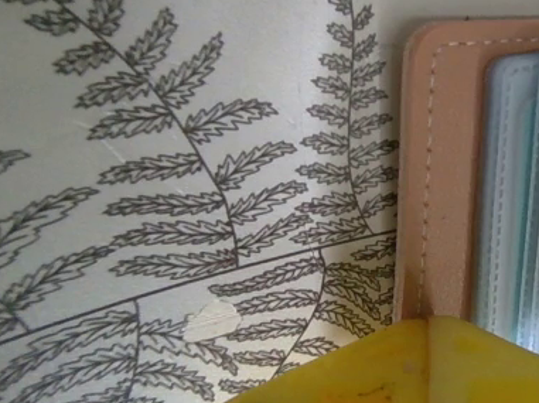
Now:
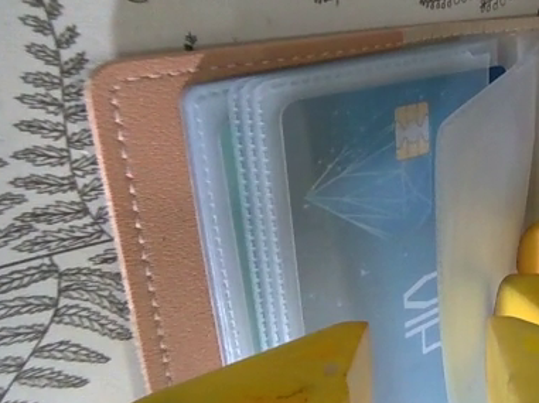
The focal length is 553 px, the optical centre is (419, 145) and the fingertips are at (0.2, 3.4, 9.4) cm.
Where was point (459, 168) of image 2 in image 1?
out of view
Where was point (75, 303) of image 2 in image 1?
[334, 299]
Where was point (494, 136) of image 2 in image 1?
out of view
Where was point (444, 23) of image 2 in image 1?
out of view
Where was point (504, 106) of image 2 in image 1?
out of view
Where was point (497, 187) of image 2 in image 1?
out of view
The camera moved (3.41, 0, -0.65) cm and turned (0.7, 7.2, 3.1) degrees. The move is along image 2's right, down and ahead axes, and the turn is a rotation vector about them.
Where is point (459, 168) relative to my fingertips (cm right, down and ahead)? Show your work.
In image 1: out of view, so can't triangulate
Depth: about 12.1 cm
Right of the camera = (x - centre x) * depth / focal length = (459 - 419) * 12.1 / 553 = 0.9 cm
Down from the camera = (y - centre y) * depth / focal length = (168 - 145) * 12.1 / 553 = 0.5 cm
Offset = (right, down, depth) - fingertips = (0.9, 0.5, 12.1) - (0.2, 3.4, 9.4) = (0.7, -2.9, 2.7) cm
Would closing now pinch that exact spot? no
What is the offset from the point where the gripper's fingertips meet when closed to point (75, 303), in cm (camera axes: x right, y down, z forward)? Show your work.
In image 1: (334, 299)
Lens distortion: small
Corrected for the turn = (334, 299) rotated by (-0.7, -7.2, -3.1) degrees = (270, 317)
Shift in x = 270 - 75 = 195 px
Pixels from centre = 270 - 419 = -149 px
Depth = (focal length * move right - pixels from centre * move ahead) / shift = (553 * 3.41 - (-149) * (-0.65)) / 195 = (1885.73 - 96.85) / 195 = 1788.88 / 195 = 9.2 cm
Right of the camera = (x - centre x) * depth / focal length = (75 - 419) * 9.2 / 553 = -5.7 cm
Down from the camera = (y - centre y) * depth / focal length = (303 - 145) * 9.2 / 553 = 2.6 cm
Offset = (right, down, depth) - fingertips = (-5.7, 2.6, 9.2) - (0.2, 3.4, 9.4) = (-5.9, -0.8, -0.2) cm
Would closing now pinch that exact spot? no
